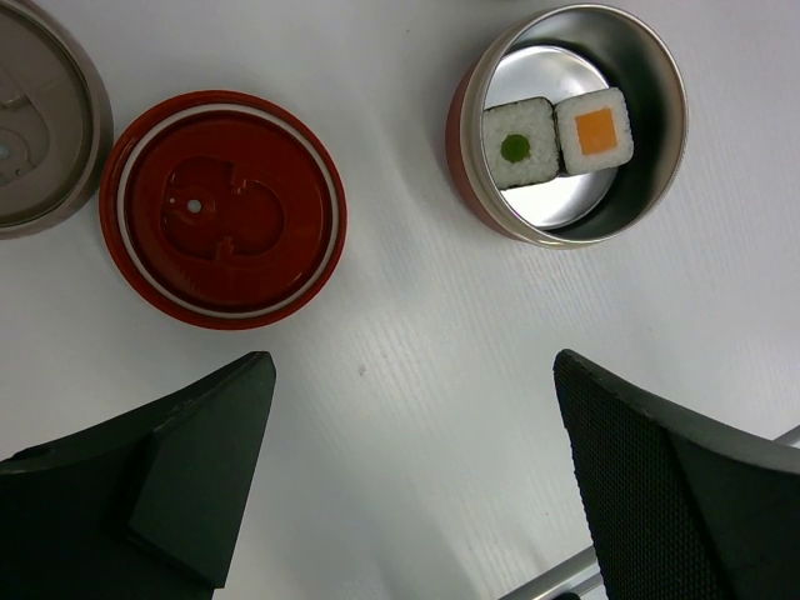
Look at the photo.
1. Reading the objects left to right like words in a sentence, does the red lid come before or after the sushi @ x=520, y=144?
before
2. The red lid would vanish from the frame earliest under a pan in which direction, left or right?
right
